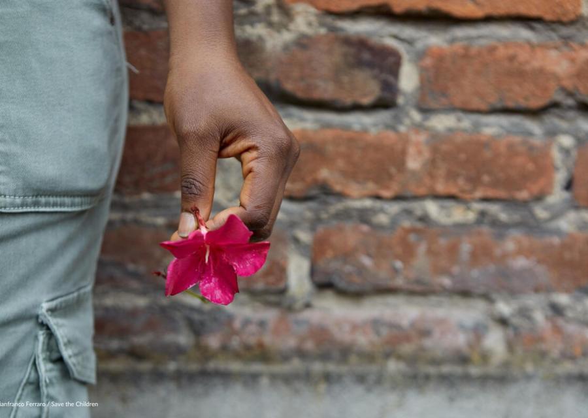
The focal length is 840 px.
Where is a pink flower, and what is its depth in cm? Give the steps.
Position in the image: (214, 259)
Edges: (166, 277), (268, 242)
Apparent span = sqrt((268 - 166)**2 + (277 - 242)**2) = 108 px
Actual span ~ 7.1 cm
Depth = focal length * actual span / apparent span = 840 * 7.1 / 108 = 55.2 cm
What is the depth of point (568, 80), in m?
0.818
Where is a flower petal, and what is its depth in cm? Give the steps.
Position in the image: (219, 280)
Edges: (213, 249), (222, 304)
Apparent span = sqrt((222 - 213)**2 + (304 - 249)**2) = 56 px
Actual span ~ 3.7 cm
Depth = focal length * actual span / apparent span = 840 * 3.7 / 56 = 55.5 cm
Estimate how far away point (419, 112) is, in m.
0.827
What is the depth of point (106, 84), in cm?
63.7
